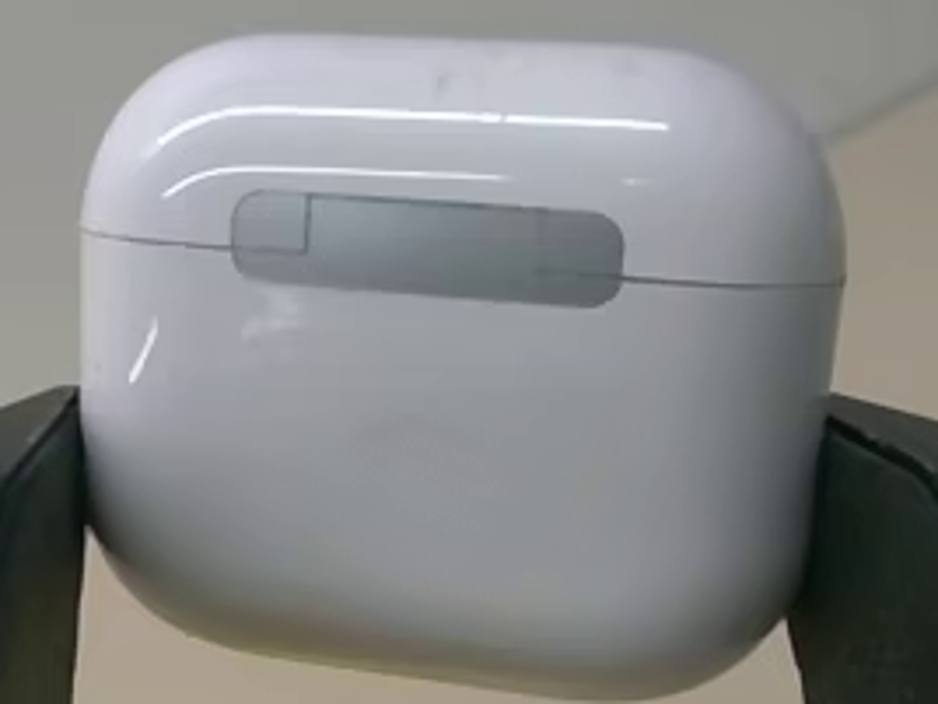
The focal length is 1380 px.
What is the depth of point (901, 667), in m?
0.08
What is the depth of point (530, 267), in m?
0.09
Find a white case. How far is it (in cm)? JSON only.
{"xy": [456, 337], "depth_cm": 8.7}
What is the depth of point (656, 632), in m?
0.09
